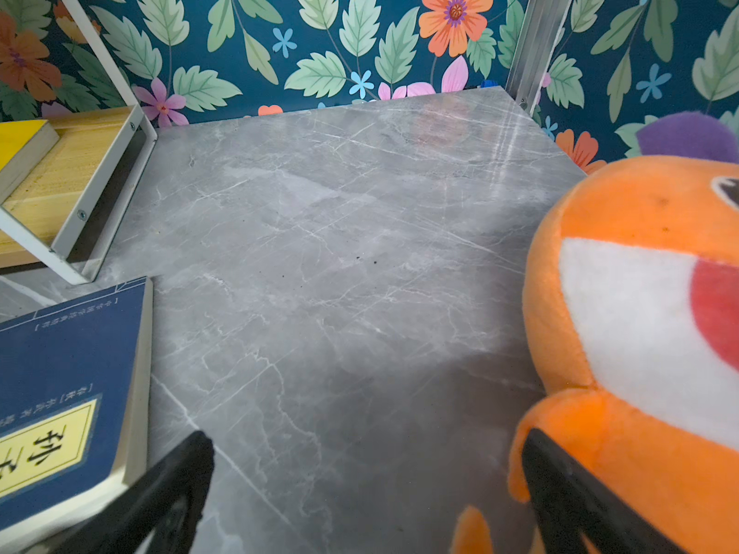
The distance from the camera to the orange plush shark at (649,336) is 0.105 m.
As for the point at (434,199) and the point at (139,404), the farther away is the point at (434,199).
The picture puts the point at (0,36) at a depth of 0.315 m.
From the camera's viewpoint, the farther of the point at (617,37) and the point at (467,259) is the point at (617,37).
